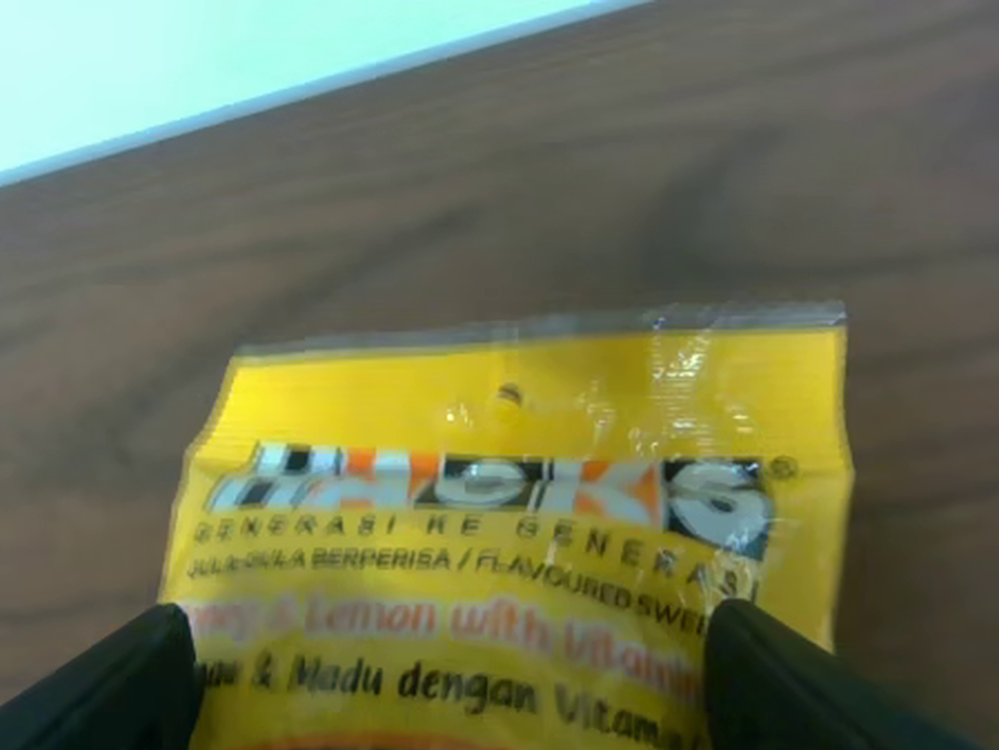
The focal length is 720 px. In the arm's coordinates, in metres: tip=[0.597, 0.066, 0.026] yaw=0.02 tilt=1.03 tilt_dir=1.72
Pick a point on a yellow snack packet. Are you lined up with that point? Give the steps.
Yellow snack packet: at (483, 501)
Where the gripper would land if lowered vertically: (438, 662)
Error right in the image ≈ 0.005 m
Error up in the image ≈ 0.024 m
Image right, in the arm's axes = (cos(yaw), sin(yaw)) = (cos(0.02), sin(0.02)) = (1.000, 0.020)
Image up, in the arm's axes = (-sin(yaw), cos(yaw)) = (-0.020, 1.000)
Move = error right * image right + error up * image up = 0.005 * (1.000, 0.020) + 0.024 * (-0.020, 1.000) = (0.005, 0.024) m
New position = tip + move = (0.597, 0.066) + (0.005, 0.024) = (0.602, 0.090) m
Distance to move = sqrt(0.005^2 + 0.024^2) = 0.025 m
Lined up (within 0.02 m)? 0.025 >= 0.02, so no
